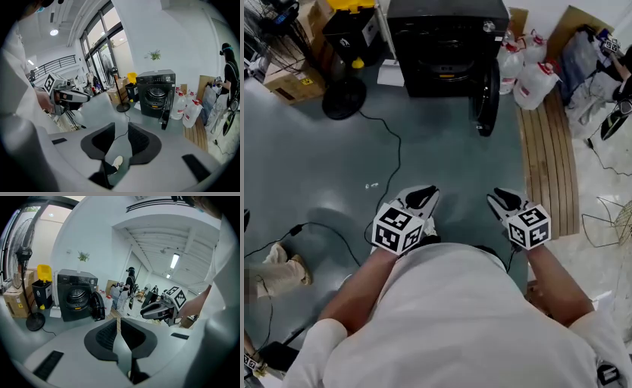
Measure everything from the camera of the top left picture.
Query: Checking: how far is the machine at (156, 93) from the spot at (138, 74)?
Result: Roughly 91 centimetres
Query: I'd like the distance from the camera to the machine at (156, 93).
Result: Roughly 87 centimetres
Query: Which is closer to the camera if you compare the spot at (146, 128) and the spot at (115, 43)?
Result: The spot at (146, 128)
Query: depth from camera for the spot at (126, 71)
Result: Roughly 205 centimetres
